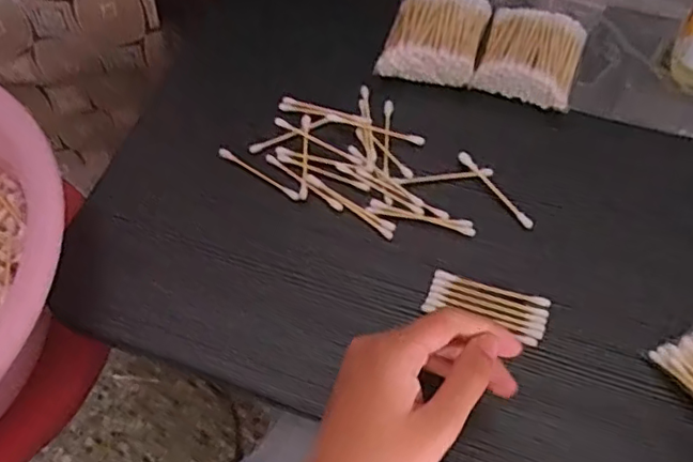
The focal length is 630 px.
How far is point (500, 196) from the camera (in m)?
0.412
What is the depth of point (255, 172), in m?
0.433
